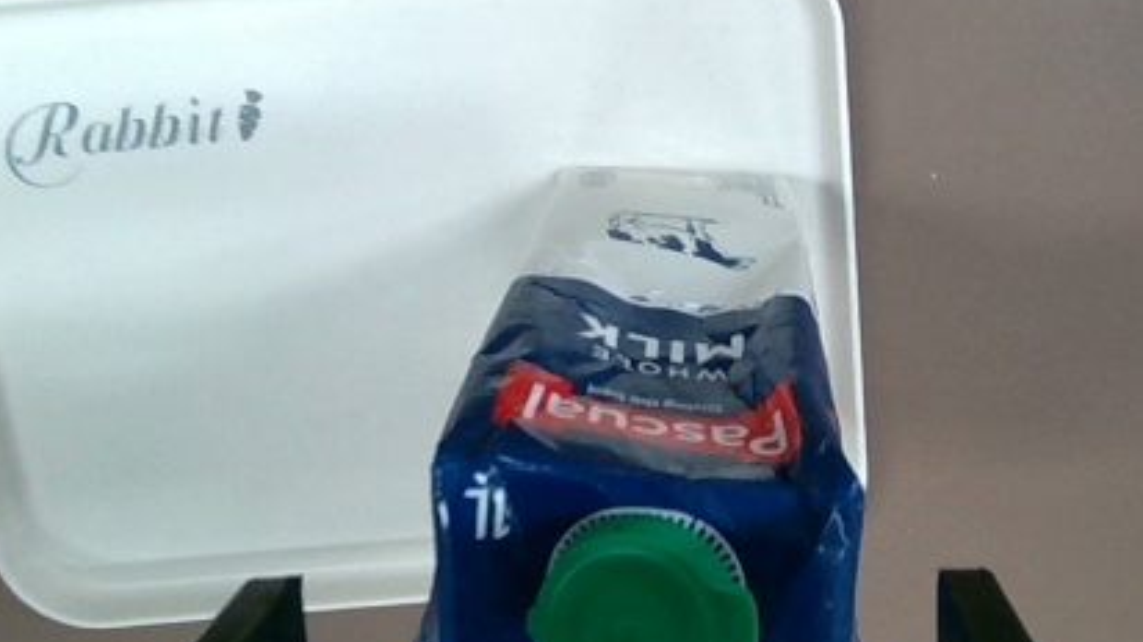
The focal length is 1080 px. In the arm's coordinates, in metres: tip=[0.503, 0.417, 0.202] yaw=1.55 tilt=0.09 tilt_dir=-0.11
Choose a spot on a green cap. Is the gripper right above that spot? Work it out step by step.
Green cap: at (646, 624)
Where the gripper would land: (622, 590)
Error right in the picture ≈ 0.004 m
Error up in the picture ≈ -0.003 m
Picture right, in the arm's axes = (cos(yaw), sin(yaw)) = (cos(1.55), sin(1.55)) = (0.021, 1.000)
Picture up, in the arm's axes = (-sin(yaw), cos(yaw)) = (-1.000, 0.021)
Move = error right × picture right + error up × picture up = 0.004 × (0.021, 1.000) + (-0.003) × (-1.000, 0.021) = (0.003, 0.004) m
Target = tip + move = (0.503, 0.417) + (0.003, 0.004) = (0.506, 0.421) m
Length of the move = √(0.003² + 0.004²) = 0.005 m
Lined up (within 0.02 m)? 0.005 < 0.02, so yes
